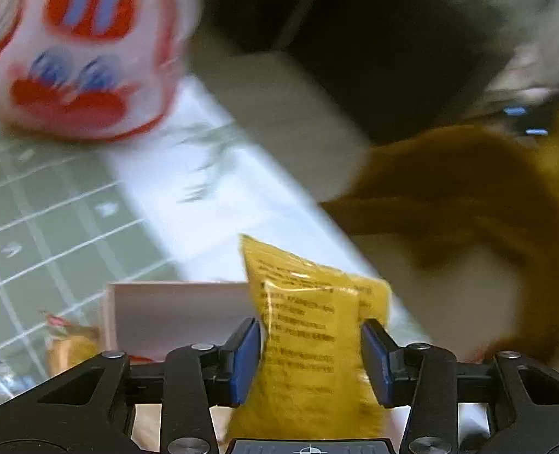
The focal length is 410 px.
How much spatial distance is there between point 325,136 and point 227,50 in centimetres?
75.6

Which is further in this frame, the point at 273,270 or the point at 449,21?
the point at 449,21

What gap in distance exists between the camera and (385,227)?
72.0cm

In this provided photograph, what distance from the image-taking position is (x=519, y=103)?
195.8 centimetres

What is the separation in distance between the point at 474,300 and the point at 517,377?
0.649 meters

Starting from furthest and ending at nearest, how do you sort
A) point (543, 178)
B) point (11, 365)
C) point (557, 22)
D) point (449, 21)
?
point (557, 22) > point (449, 21) > point (543, 178) > point (11, 365)

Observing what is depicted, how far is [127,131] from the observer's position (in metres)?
0.390

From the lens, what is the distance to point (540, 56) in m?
3.031

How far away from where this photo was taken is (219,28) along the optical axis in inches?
85.20

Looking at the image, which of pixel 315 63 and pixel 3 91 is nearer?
pixel 3 91

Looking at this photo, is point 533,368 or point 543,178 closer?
point 533,368

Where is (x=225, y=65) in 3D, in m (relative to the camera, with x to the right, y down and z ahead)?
(-0.291, -0.846, 2.028)

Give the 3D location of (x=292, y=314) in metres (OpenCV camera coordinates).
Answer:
(0.004, 0.030, 0.139)

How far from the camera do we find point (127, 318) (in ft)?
0.891

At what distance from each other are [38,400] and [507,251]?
2.211 ft

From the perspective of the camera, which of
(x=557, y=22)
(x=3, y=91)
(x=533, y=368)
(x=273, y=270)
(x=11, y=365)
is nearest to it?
(x=533, y=368)

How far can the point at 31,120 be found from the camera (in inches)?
13.28

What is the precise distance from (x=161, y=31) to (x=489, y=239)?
570 mm

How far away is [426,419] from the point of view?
67mm

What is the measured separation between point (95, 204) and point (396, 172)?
51.7 centimetres

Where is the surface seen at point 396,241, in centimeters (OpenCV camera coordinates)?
(21.3, 2.6, 73.0)

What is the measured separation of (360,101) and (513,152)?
1.526 meters

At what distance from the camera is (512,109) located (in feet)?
6.412
